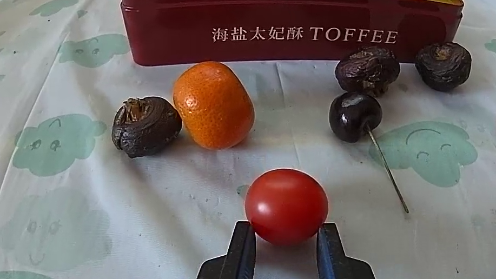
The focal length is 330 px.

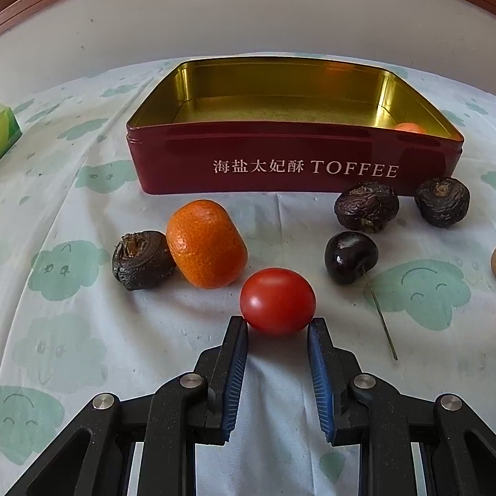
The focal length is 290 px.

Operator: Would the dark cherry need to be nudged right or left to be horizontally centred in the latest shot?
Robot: left
